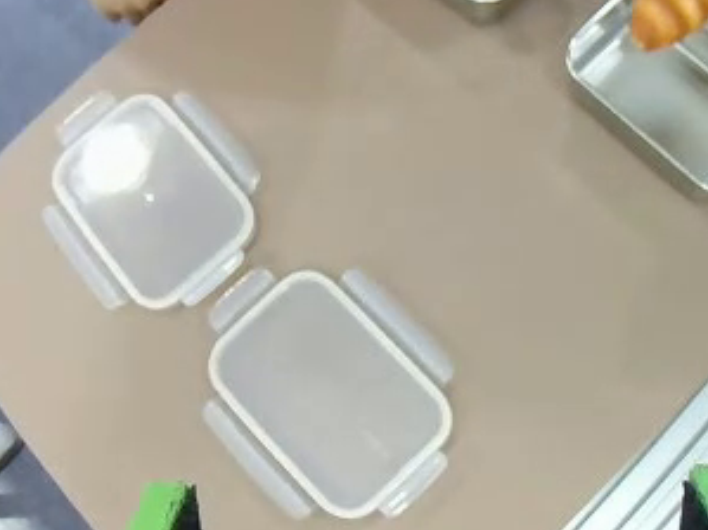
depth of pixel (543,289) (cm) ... 68.5
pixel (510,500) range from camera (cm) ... 64.6
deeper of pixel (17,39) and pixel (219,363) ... pixel (17,39)
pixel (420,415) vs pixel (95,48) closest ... pixel (420,415)
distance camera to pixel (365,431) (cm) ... 67.5
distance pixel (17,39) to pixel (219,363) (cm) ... 149.4
